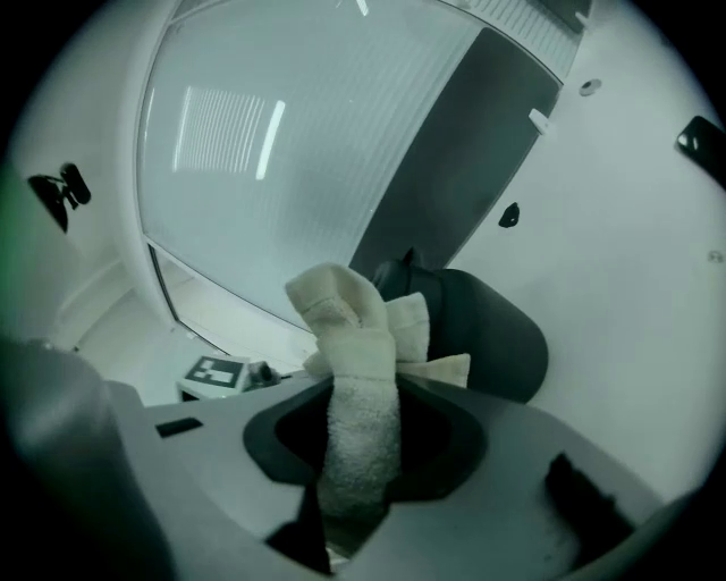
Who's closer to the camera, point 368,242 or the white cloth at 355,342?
the white cloth at 355,342
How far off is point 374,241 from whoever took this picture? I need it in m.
0.45 meters
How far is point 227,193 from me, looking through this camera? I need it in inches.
18 inches
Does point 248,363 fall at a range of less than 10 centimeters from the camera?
nope
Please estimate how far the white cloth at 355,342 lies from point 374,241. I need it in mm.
399 millimeters
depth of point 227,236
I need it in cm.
54 centimeters
